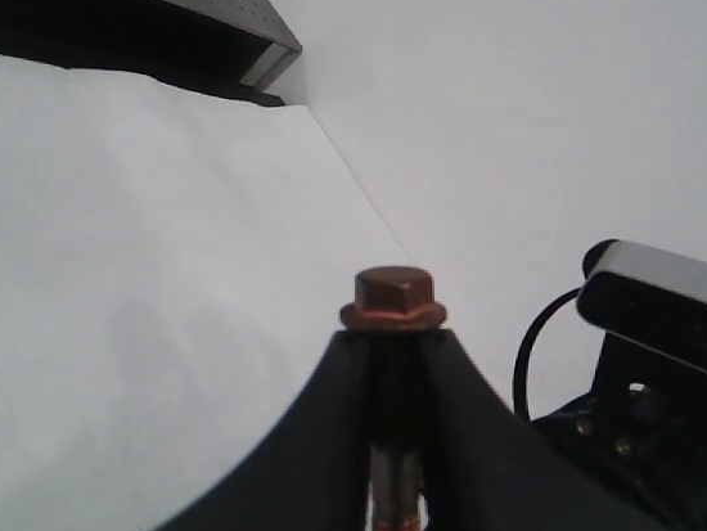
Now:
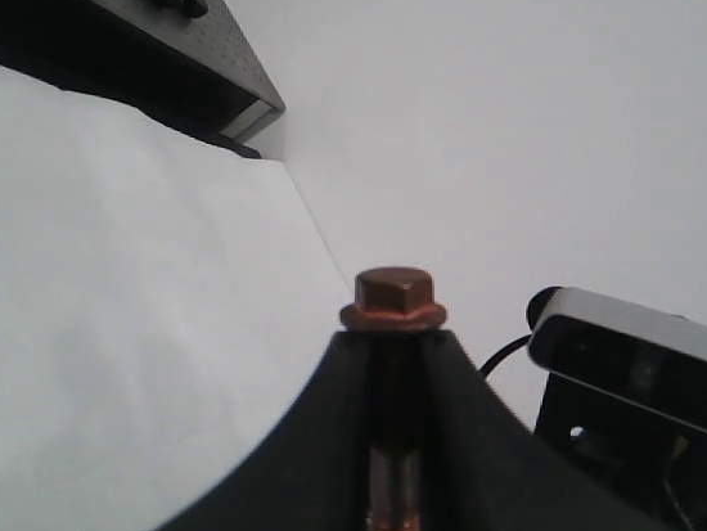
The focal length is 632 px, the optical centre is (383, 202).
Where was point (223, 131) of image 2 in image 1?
[241, 80]
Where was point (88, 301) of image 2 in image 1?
[120, 290]
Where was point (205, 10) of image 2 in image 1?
out of view
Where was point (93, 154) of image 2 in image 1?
[106, 133]
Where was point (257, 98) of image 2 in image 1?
[271, 42]
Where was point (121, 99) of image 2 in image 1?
[129, 68]
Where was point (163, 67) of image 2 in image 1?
[167, 25]
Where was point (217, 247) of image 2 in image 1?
[248, 209]
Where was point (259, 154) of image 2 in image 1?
[281, 101]
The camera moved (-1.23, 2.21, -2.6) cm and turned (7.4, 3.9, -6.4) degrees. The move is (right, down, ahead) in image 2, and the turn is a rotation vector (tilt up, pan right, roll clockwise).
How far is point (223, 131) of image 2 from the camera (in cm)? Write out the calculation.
In image 1: (241, 80)
Lens distortion: small
Corrected for the turn = (241, 80) rotated by (-7.4, -3.9, 6.4) degrees = (208, 144)
Parallax in x = 208 - 223 = -15 px
Pixels from centre = 208 - 383 = -175 px
Depth = (focal length · move right - pixels from centre · move ahead) / parallax = (632 · (-1.23) - (-175) · (-2.6)) / (-15) = (-777.36 - 455) / (-15) = -1232.36 / (-15) = 82.2 cm
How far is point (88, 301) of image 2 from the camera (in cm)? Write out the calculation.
In image 1: (120, 290)
Lens distortion: small
Corrected for the turn = (120, 290) rotated by (-7.4, -3.9, 6.4) degrees = (47, 345)
Parallax in y = 345 - 301 = 44 px
Pixels from centre = 345 - 202 = 143 px
Depth = (focal length · move down - pixels from centre · move ahead) / parallax = (632 · 2.21 - 143 · (-2.6)) / 44 = (1396.72 - (-371.8)) / 44 = 1768.52 / 44 = 40.2 cm
